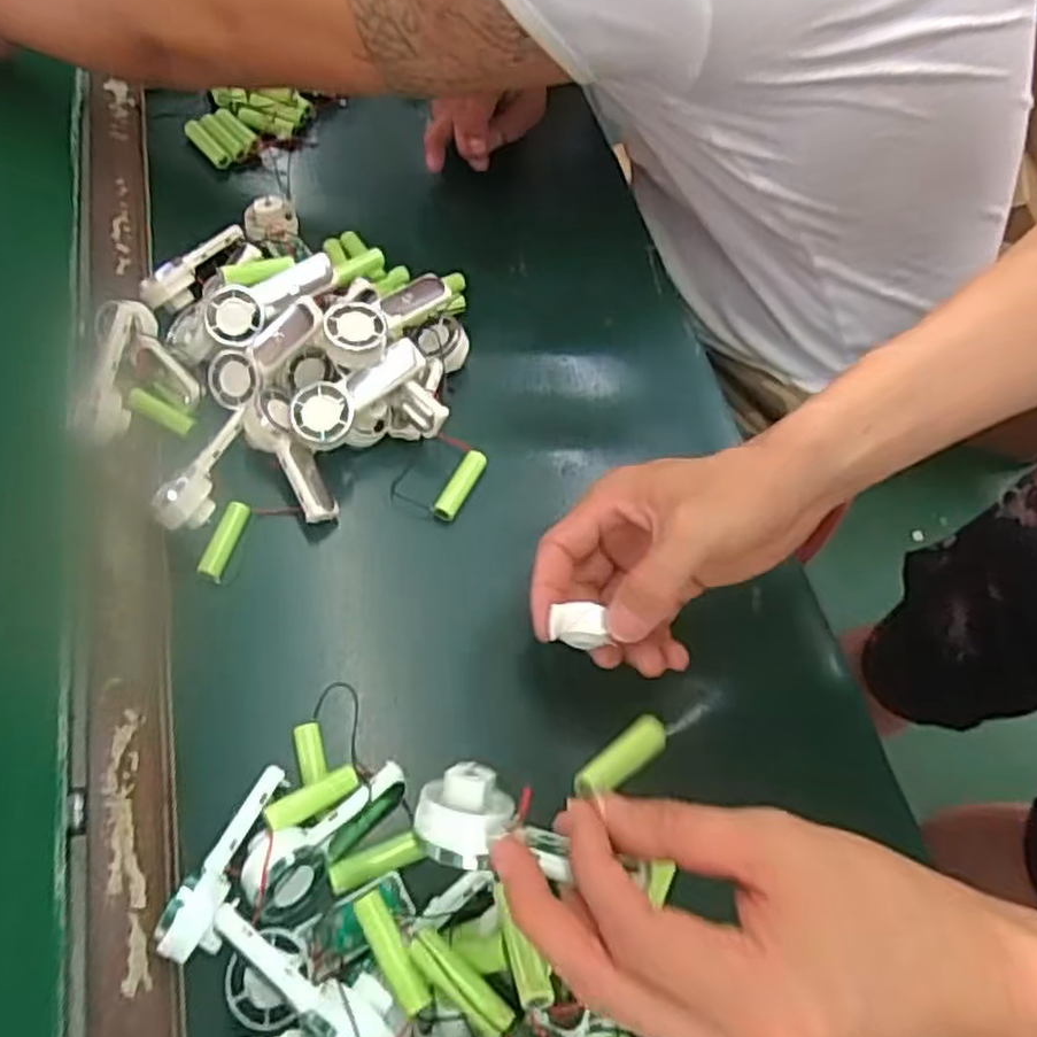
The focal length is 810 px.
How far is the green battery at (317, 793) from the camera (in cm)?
41.5
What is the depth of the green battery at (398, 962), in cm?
36.1
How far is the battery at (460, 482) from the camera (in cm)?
53.4
